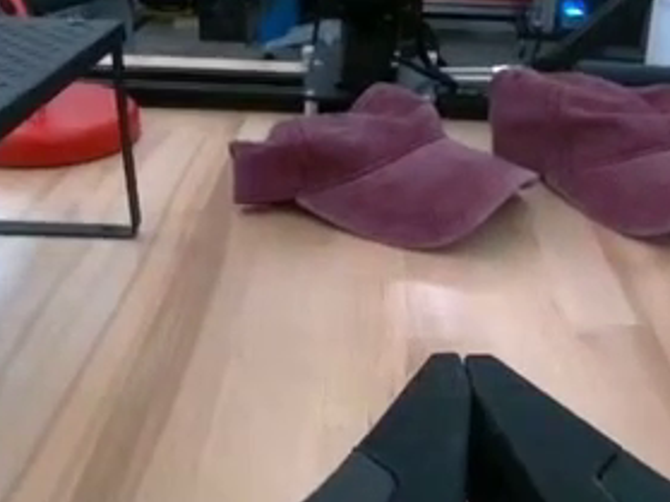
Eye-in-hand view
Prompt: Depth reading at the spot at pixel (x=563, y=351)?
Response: about 41.1 centimetres

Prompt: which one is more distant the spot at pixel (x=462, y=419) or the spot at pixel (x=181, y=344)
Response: the spot at pixel (x=181, y=344)

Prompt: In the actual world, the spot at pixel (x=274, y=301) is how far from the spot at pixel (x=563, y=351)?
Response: about 16.5 centimetres

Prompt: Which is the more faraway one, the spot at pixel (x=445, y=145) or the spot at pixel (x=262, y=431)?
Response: the spot at pixel (x=445, y=145)

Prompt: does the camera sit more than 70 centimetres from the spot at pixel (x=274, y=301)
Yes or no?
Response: no

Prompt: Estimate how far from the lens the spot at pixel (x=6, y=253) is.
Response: about 49.8 centimetres

